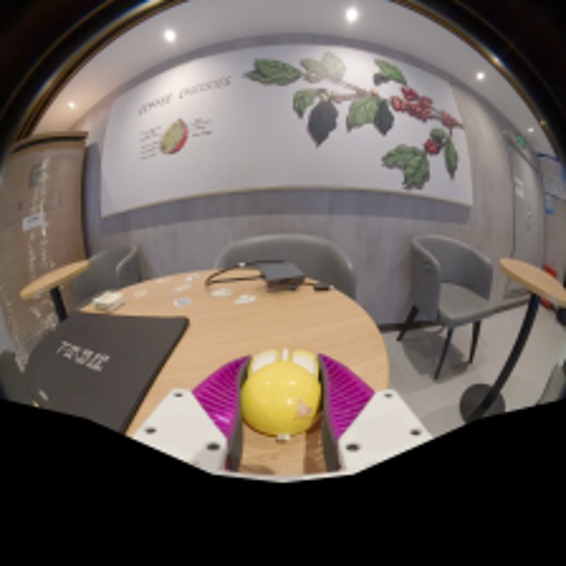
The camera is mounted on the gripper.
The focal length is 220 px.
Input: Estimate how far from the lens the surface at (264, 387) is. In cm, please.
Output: About 10.6 cm.
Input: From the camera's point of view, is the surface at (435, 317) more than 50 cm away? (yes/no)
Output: Yes.
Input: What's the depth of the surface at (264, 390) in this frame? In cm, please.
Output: About 10.6 cm.
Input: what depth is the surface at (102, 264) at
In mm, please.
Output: About 1312 mm.
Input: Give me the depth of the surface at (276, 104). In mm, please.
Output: About 1006 mm.
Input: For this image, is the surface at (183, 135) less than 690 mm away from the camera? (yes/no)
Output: No.
